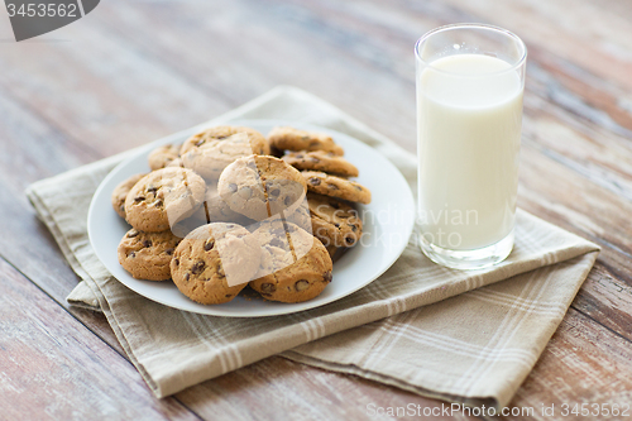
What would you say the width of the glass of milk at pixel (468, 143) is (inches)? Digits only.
2.4
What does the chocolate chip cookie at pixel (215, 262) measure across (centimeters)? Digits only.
5.3
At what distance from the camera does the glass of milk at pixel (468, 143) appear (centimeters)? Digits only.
54.2
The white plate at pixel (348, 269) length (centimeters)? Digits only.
20.5
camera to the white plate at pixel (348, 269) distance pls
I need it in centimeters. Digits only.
56.3
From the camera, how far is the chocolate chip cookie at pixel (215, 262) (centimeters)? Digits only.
53.2
